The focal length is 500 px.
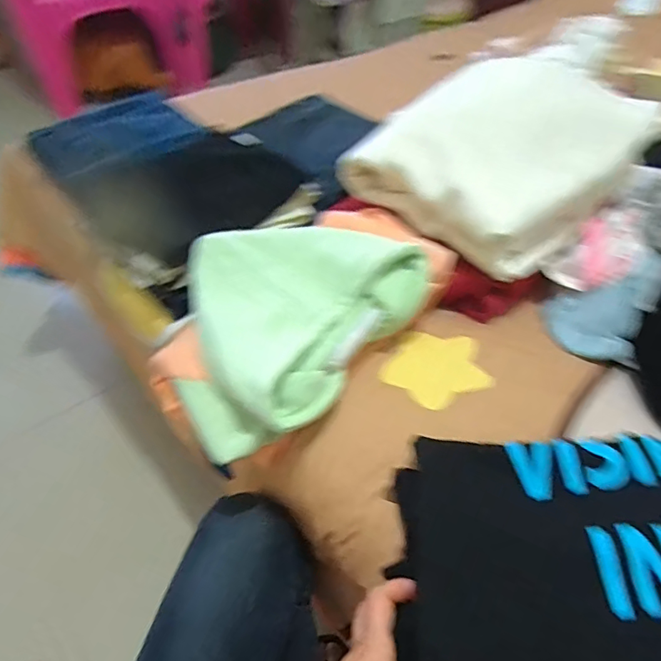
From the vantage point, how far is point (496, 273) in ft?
1.93

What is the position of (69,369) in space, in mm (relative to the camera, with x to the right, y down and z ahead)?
(-720, 112, 1348)

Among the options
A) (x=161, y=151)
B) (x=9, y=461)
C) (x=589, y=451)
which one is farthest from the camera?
(x=9, y=461)

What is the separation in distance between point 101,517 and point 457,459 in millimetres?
1026

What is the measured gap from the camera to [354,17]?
75.73 inches

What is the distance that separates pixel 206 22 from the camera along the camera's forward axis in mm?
1907

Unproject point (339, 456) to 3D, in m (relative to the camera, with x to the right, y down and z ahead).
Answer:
(0.008, 0.128, 0.490)

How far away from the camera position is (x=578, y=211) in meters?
0.66

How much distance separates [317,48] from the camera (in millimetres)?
2053

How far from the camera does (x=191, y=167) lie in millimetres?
750

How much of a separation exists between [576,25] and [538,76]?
426 mm

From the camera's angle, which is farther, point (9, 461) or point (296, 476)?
point (9, 461)

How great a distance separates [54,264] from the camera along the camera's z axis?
0.95 metres

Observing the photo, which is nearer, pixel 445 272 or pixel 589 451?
pixel 589 451

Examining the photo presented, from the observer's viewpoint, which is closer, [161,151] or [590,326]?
[590,326]

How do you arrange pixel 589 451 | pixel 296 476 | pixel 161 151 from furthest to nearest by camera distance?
pixel 161 151 → pixel 296 476 → pixel 589 451

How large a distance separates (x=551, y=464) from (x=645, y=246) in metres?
0.32

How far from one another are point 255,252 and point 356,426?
0.21 meters

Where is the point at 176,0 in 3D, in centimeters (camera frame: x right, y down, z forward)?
(-52.7, -110.6, 180.9)

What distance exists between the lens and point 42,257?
0.94 m

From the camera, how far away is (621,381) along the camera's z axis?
54.6 cm

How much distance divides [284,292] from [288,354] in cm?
7.0

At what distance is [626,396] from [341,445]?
0.31m
